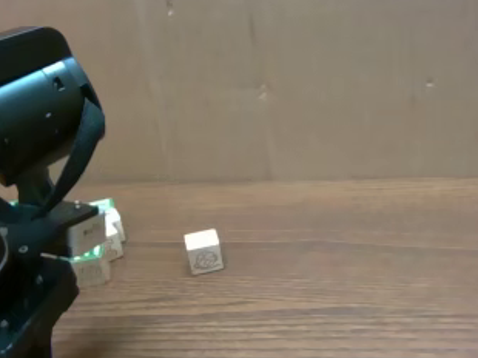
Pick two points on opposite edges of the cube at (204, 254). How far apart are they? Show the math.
Actual size ≈ 3.8 cm
Edge pixels: (199, 232), (208, 272)
Apparent size = √((208 − 199)² + (272 − 232)²) = 41 px
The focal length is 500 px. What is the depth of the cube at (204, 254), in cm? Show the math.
Distance from the camera = focal length × actual size ÷ apparent size = 500 × 3.8 ÷ 41 = 46.3 cm
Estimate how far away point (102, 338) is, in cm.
40.4
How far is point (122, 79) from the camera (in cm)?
65.1
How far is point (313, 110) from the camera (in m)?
0.602
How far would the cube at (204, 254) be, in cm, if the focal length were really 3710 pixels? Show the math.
Distance from the camera = focal length × actual size ÷ apparent size = 3710 × 3.8 ÷ 41 = 343.9 cm
